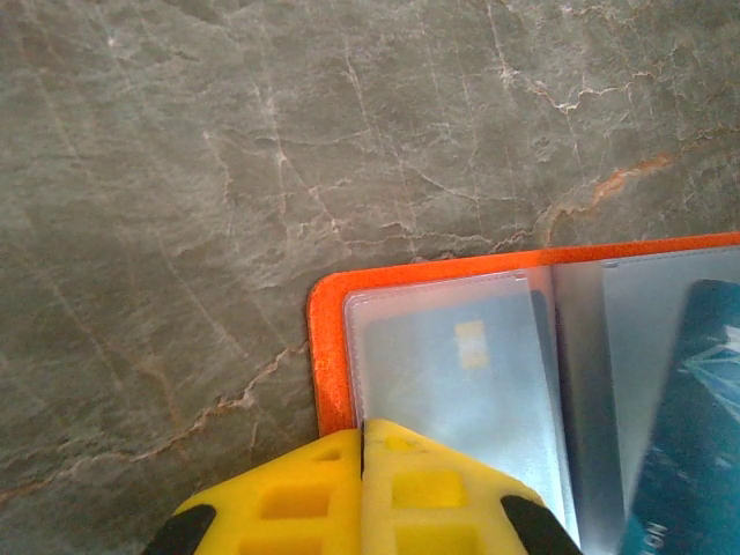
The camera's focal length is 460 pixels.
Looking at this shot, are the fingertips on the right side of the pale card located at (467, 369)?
Nope.
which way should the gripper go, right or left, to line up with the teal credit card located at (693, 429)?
Right.
